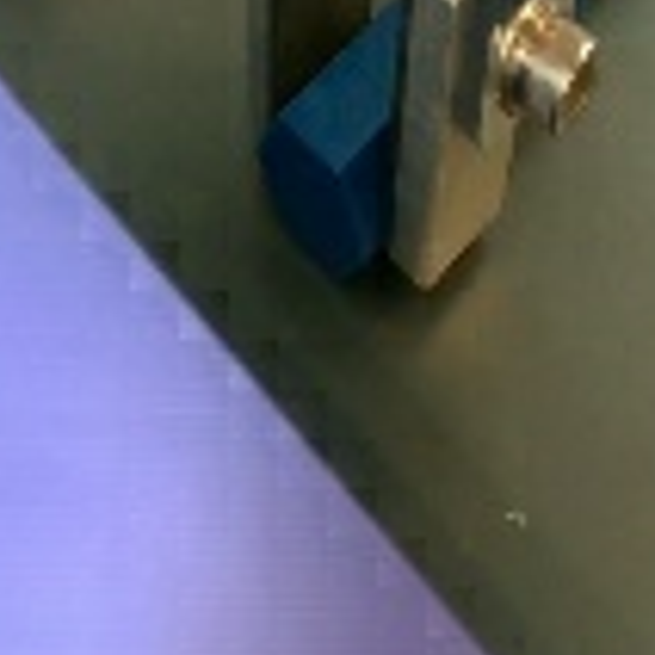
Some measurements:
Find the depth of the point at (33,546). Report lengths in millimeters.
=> 73 millimeters.
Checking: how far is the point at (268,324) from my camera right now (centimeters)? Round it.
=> 15 centimeters.
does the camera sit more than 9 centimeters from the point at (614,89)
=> Yes.
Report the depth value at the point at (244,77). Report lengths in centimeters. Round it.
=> 17 centimeters.
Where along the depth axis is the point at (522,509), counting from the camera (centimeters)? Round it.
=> 13 centimeters.
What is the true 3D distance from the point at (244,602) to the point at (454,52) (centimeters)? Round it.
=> 7 centimeters.
